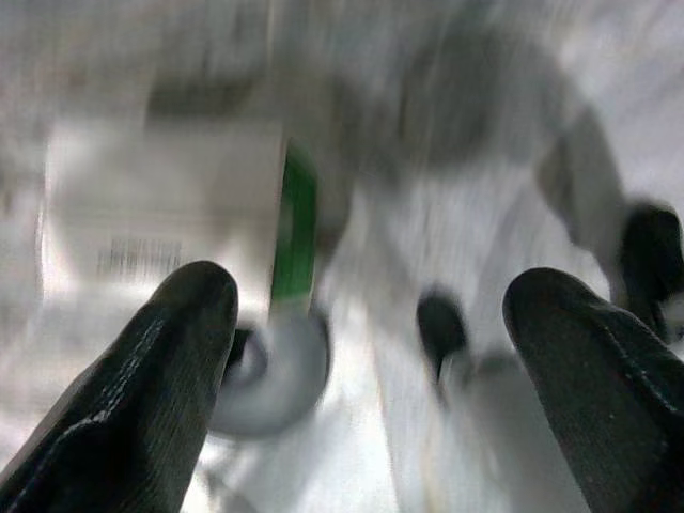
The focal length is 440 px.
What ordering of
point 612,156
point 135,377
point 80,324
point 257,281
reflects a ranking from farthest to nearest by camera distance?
point 80,324 > point 612,156 > point 257,281 > point 135,377

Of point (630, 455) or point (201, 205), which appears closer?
point (630, 455)

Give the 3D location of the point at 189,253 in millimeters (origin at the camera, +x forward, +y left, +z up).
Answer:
(420, 152, 1)

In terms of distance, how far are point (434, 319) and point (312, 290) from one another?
0.179m

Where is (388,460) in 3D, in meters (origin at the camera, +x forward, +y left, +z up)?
(0.646, -0.062, -0.307)

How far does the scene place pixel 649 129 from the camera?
1.846 feet

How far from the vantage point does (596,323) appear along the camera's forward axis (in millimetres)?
73

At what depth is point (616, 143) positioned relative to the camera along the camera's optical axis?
56.8 centimetres

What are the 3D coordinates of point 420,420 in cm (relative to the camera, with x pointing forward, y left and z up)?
(63.9, -10.8, -24.5)

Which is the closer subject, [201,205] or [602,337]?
[602,337]

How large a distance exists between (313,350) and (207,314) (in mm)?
573

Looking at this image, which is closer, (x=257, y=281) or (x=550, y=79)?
(x=257, y=281)

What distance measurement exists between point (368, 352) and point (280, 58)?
0.438 metres

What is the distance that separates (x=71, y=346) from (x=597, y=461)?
2.633ft

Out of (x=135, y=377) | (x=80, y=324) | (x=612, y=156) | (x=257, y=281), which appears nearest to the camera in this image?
(x=135, y=377)

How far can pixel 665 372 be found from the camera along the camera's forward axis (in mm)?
61

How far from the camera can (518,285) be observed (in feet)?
0.337

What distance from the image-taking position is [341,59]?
1.959ft

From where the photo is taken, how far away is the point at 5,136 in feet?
2.236

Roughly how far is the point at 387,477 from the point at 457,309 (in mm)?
276

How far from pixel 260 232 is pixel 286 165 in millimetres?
87

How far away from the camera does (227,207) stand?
1.362 ft

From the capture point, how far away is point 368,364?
0.642 metres
